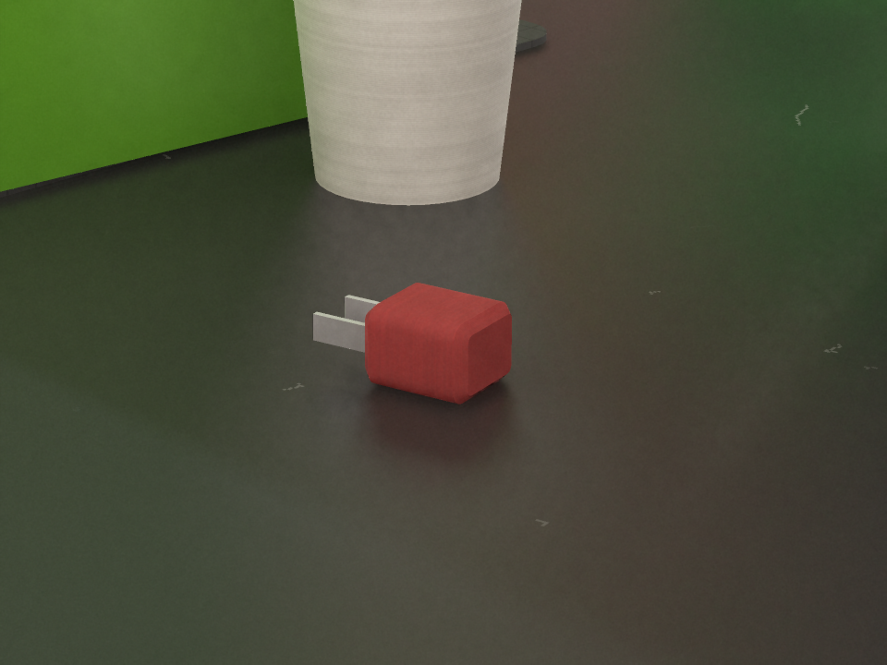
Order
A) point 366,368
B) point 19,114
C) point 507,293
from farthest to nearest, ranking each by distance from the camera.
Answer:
point 19,114
point 507,293
point 366,368

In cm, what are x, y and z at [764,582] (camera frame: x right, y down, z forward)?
(6.2, 4.8, 62.7)

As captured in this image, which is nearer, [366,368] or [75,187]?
[366,368]

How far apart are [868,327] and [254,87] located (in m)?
0.205

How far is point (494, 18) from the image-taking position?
81.9 cm

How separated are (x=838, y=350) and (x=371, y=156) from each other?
14.7 cm

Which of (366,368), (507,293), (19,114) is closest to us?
(366,368)

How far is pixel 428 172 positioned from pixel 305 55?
43 millimetres

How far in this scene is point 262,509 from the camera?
65.8cm

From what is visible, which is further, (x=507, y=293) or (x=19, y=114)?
(x=19, y=114)

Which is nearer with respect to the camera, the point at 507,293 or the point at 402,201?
the point at 507,293

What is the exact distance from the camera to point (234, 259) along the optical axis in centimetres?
79.4

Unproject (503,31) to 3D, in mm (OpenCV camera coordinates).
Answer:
(15, -76, 825)

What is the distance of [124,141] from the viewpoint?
0.855 m

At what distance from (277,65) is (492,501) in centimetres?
25.1

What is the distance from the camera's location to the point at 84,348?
0.739m

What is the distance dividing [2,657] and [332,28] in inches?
10.41

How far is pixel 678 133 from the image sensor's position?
88.9 centimetres

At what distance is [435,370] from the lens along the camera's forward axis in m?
0.706

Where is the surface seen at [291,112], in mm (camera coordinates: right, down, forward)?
(-41, -60, 890)

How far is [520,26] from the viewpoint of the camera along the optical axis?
979mm

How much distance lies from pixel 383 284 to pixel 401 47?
6.8cm

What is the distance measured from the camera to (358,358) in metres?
0.734
